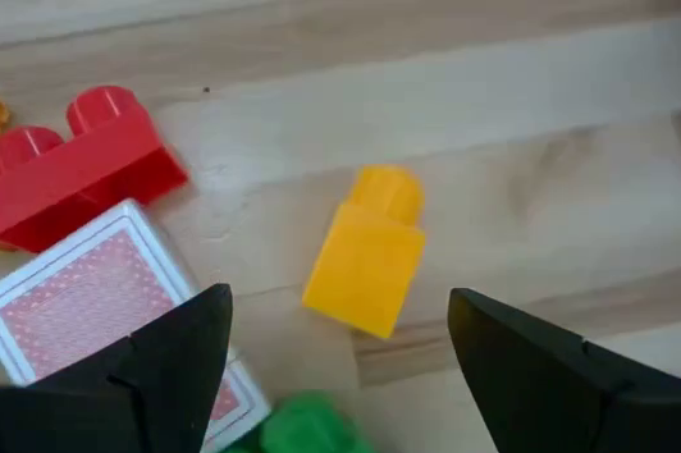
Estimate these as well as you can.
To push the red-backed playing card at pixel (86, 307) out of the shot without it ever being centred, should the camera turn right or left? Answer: Right
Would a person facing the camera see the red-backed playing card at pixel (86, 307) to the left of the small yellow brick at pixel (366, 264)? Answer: No
